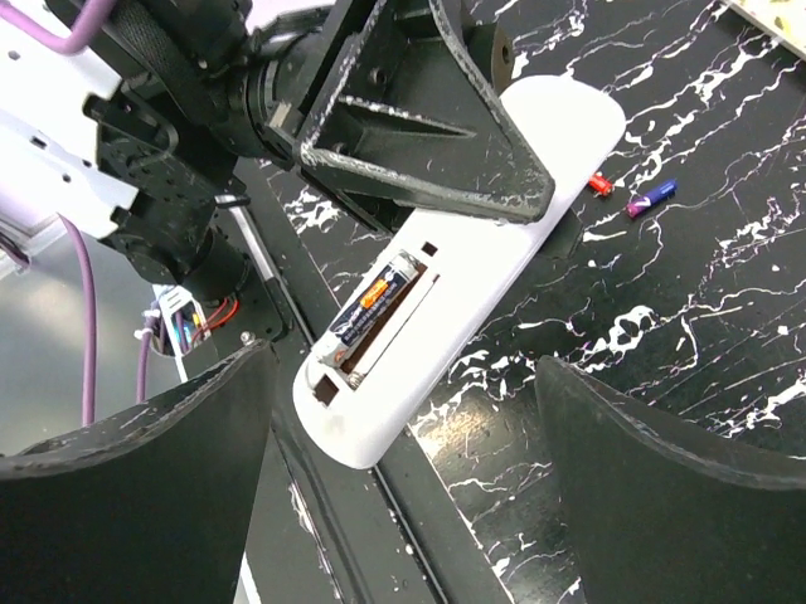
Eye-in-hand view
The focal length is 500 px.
Which way is the blue-purple battery at (652, 198), left or right of the gripper jaws? Reply in plain English.
Measured against the claw, the blue-purple battery at (652, 198) lies right.

Camera view: the remote left or right of the gripper? Reply in plain English.
With the gripper as reference, the remote sits to the right.

I'm aiming for the red battery at (602, 185): left or right from here? Reply in plain English.
The red battery at (602, 185) is positioned to the gripper's right.

Estimate the distance between the fingertips and the orange battery at (374, 295). Reply in plain English.
Straight-line range from the fingertips to the orange battery at (374, 295): 0.027 meters.

